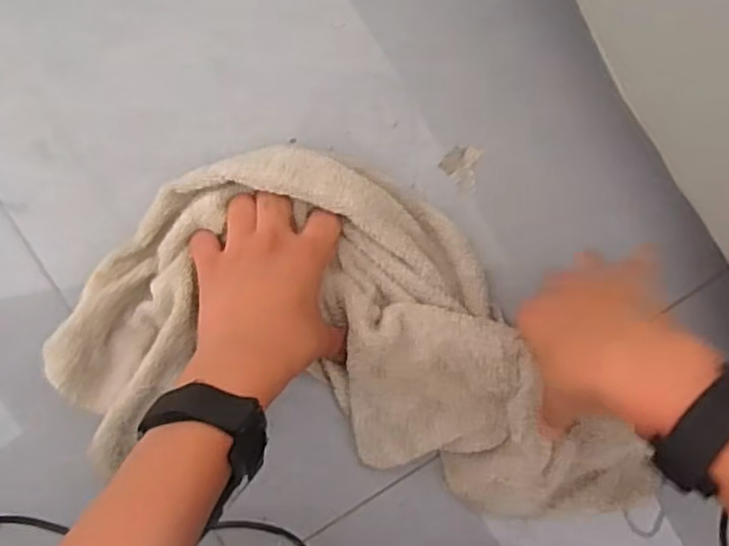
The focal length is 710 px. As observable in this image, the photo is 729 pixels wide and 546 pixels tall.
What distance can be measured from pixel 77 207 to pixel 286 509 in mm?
273

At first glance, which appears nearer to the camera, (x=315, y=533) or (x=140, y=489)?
(x=140, y=489)

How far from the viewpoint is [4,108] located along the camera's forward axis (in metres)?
0.501

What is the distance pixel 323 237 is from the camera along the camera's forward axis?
1.592ft

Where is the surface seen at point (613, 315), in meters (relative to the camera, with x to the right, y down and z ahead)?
(0.130, 0.022, 0.375)

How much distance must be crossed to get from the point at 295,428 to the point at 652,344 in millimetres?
274

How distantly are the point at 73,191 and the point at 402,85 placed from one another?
0.253 meters

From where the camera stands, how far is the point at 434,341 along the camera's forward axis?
19.78 inches

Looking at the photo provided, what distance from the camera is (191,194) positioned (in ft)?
1.647

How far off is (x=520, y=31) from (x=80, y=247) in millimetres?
360

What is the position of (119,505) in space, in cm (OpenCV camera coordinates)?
(-11.4, 10.8, 33.0)

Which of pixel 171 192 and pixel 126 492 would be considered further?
pixel 171 192

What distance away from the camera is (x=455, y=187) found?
536 mm

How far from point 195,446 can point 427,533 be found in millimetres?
250

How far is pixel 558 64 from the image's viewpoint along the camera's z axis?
527 millimetres

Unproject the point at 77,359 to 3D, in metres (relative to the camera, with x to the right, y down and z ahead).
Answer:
(-0.195, 0.059, 0.484)

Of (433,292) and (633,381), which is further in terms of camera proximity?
(433,292)

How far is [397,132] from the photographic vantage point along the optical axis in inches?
20.79

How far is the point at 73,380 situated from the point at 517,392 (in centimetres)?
30.7

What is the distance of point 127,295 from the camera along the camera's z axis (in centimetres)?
49.4

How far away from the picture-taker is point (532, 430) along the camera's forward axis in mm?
503
